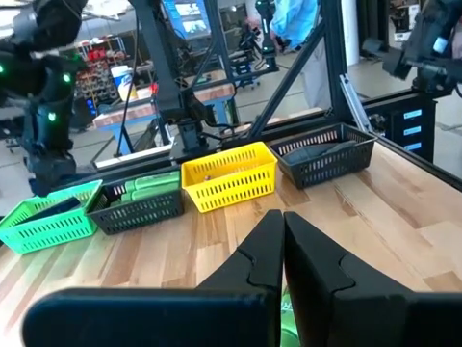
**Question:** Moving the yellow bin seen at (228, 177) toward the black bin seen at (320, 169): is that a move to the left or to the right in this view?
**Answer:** right

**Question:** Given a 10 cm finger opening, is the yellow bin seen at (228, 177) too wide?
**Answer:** yes

